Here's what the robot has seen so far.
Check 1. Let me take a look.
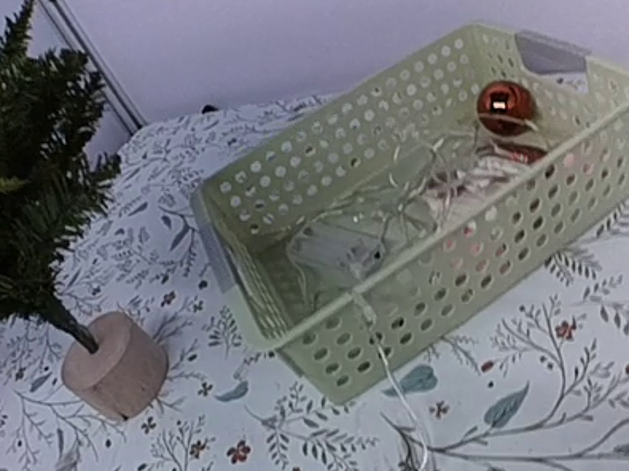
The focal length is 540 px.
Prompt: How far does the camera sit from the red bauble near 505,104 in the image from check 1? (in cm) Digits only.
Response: 41.6

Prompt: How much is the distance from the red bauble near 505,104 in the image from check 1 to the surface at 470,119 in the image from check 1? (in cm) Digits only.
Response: 6.4

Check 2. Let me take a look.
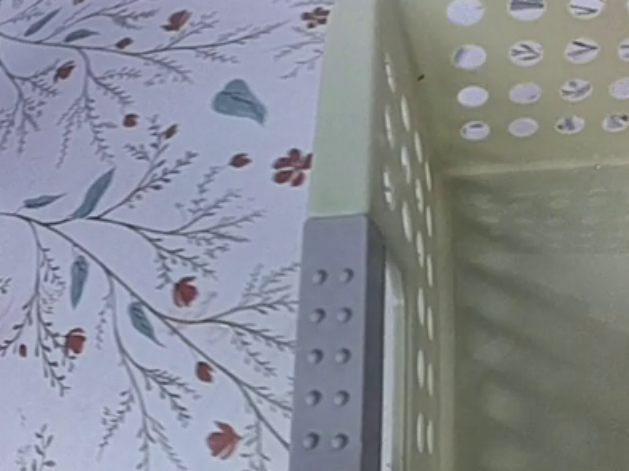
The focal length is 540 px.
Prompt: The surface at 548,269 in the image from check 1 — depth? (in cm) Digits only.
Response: 32.6

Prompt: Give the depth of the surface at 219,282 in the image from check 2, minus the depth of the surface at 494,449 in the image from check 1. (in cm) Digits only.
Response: -6.8

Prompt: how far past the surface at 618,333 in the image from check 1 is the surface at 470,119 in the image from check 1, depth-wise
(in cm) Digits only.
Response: 20.9

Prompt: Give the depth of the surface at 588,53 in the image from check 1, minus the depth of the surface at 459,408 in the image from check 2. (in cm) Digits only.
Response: 19.0

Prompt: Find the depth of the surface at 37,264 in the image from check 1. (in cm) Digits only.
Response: 29.4

